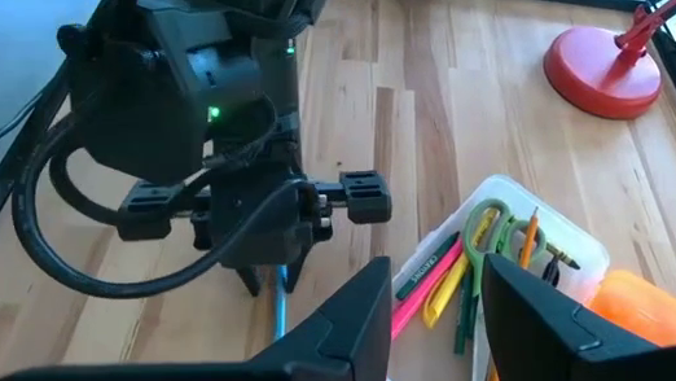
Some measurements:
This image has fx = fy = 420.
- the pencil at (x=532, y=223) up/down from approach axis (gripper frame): Down: 10 cm
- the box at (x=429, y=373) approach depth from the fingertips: 16 cm
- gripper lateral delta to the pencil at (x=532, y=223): Right: 11 cm
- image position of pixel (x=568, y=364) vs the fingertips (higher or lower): Lower
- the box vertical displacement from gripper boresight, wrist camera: Down: 18 cm
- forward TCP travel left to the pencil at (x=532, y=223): 25 cm
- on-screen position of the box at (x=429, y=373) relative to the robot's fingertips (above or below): Below
